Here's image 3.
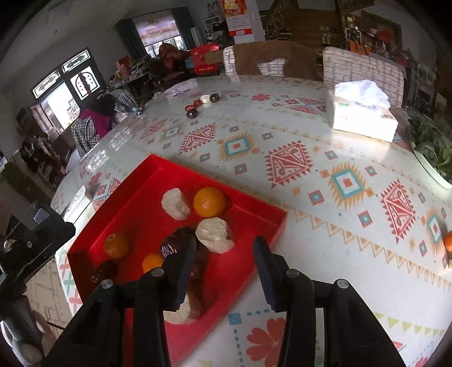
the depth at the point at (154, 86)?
2684 millimeters
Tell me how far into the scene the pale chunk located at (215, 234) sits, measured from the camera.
161 millimeters
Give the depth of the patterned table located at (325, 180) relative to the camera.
194 millimeters
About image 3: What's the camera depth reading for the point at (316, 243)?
154 millimeters
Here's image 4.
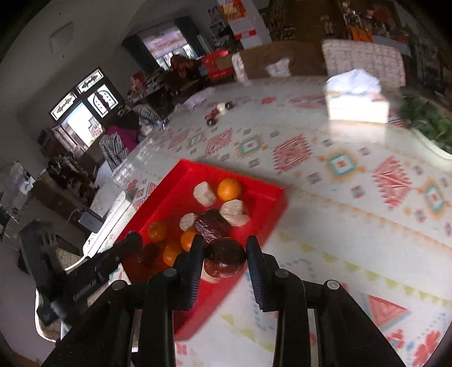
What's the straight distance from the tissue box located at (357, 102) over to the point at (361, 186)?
173 millimeters
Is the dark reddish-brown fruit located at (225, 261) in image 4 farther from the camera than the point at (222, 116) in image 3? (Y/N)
N
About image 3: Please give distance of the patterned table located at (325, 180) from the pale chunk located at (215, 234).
153 millimeters
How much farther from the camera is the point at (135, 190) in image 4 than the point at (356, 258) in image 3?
307 millimeters
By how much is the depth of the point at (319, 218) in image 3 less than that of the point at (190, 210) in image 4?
120 millimeters
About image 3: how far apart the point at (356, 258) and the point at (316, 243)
50 millimeters
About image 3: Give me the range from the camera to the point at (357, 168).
191 millimeters
